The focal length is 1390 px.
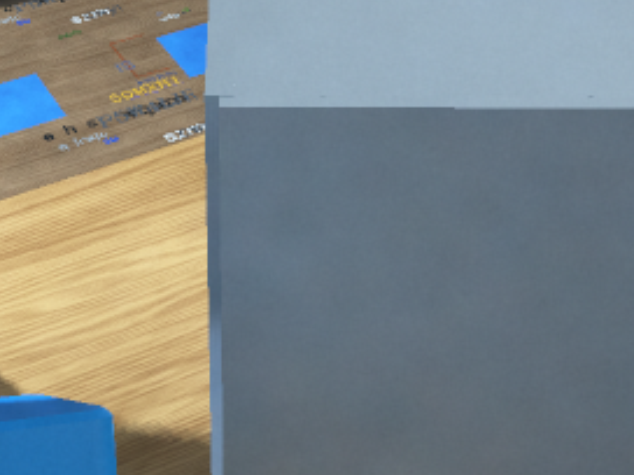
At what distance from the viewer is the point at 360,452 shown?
37.9 centimetres

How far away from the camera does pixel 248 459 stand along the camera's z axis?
380 millimetres

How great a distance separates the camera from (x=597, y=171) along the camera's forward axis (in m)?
0.315

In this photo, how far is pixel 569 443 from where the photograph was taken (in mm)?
378

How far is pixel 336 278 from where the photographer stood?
33.4cm
